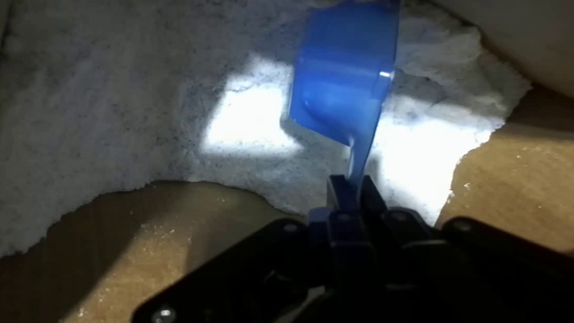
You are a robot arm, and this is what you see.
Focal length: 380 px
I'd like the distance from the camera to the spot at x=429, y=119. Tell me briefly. Around 0.278 meters.
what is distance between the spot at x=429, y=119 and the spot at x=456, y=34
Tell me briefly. About 0.084 meters.
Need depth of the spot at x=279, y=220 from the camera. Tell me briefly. Maybe 0.123 meters.
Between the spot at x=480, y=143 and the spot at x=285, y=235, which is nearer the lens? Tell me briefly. The spot at x=285, y=235.
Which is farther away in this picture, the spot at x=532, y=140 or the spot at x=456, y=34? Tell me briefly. The spot at x=532, y=140 sits farther back.
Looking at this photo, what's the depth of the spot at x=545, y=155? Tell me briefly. Approximately 0.252 meters.
